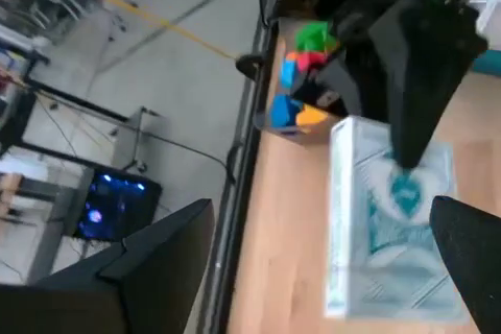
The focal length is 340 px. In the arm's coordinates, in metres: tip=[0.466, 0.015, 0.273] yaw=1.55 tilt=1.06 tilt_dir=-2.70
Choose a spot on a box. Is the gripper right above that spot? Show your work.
Box: at (390, 218)
Where the gripper would land: (396, 247)
Gap right in the picture ≈ 0.001 m
Gap up in the picture ≈ 0.013 m
Picture right, in the arm's axes = (cos(yaw), sin(yaw)) = (cos(1.55), sin(1.55)) = (0.021, 1.000)
Picture up, in the arm's axes = (-sin(yaw), cos(yaw)) = (-1.000, 0.021)
Move = gap right * picture right + gap up * picture up = 0.001 * (0.021, 1.000) + 0.013 * (-1.000, 0.021) = (-0.013, 0.001) m
Goal = tip + move = (0.466, 0.015) + (-0.013, 0.001) = (0.453, 0.016) m
Length of the move = sqrt((-0.013)^2 + 0.001^2) = 0.013 m
Lined up (within 0.02 m)? 0.013 < 0.02, so yes
